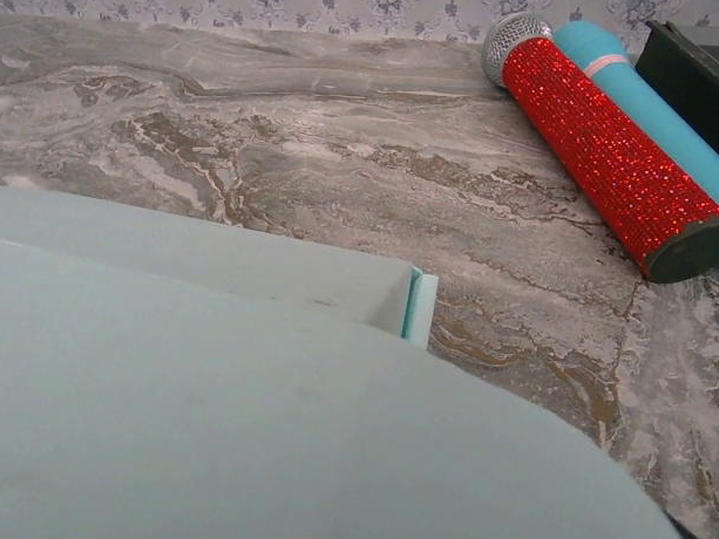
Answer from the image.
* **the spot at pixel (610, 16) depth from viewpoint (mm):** 424
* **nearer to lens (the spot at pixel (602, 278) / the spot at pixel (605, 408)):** spot at pixel (605, 408)
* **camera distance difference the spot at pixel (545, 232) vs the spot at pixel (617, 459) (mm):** 81
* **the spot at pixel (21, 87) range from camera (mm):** 327
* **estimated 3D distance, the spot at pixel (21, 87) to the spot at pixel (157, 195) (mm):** 182
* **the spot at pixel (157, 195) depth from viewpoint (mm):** 244
